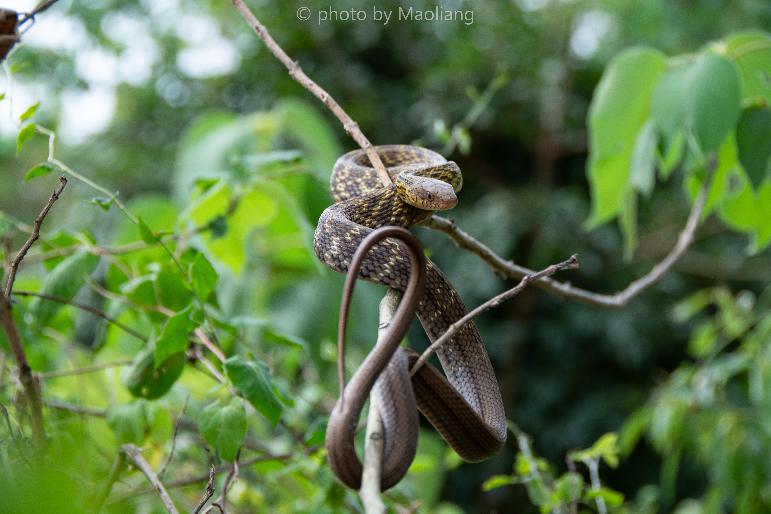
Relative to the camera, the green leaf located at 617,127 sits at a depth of 44.1 cm.
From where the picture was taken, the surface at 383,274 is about 22.4 cm away.
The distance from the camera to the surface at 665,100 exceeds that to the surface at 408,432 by 18.9 cm.
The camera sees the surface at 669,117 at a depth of 37.6 cm.
